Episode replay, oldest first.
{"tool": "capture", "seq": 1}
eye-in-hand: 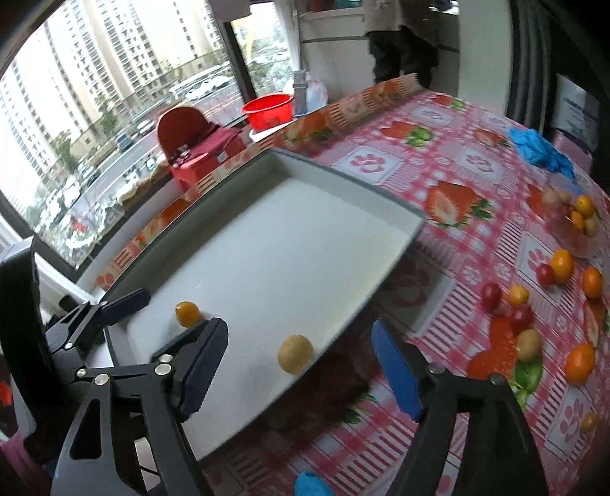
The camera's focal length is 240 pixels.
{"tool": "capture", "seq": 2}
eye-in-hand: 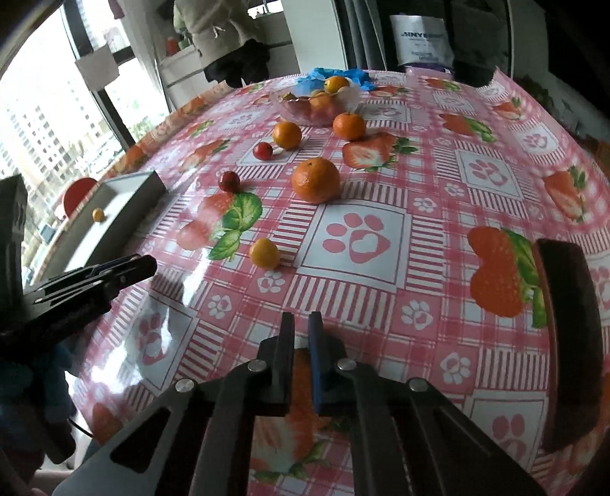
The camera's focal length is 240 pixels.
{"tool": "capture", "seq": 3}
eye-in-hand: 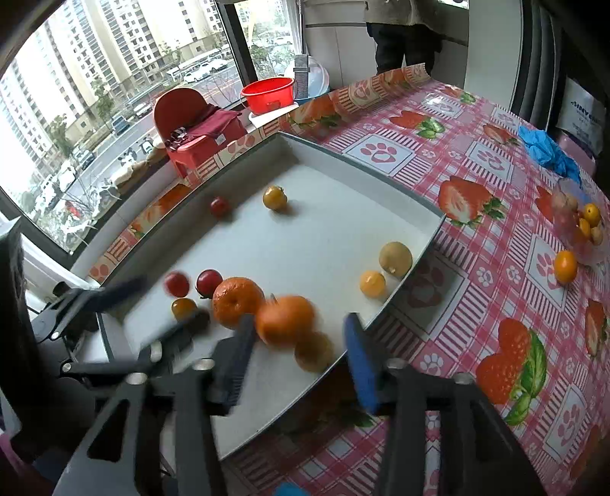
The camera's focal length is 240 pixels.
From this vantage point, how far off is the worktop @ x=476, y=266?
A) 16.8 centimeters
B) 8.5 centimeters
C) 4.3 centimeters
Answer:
A) 16.8 centimeters
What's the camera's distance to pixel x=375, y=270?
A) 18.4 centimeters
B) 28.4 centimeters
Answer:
A) 18.4 centimeters
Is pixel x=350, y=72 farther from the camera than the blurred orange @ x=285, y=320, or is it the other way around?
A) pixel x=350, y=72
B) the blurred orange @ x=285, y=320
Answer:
A) pixel x=350, y=72
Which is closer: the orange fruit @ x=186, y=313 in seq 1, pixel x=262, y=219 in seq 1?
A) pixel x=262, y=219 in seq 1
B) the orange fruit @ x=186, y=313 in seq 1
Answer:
B) the orange fruit @ x=186, y=313 in seq 1
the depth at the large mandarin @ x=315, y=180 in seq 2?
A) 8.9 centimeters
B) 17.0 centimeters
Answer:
B) 17.0 centimeters
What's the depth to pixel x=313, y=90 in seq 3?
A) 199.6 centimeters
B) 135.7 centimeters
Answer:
B) 135.7 centimeters
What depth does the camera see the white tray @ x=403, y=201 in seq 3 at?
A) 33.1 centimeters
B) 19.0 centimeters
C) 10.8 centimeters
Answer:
B) 19.0 centimeters
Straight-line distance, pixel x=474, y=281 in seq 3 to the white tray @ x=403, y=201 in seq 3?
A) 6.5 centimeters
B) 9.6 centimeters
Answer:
B) 9.6 centimeters
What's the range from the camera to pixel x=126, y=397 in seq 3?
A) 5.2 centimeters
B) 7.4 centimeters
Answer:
A) 5.2 centimeters
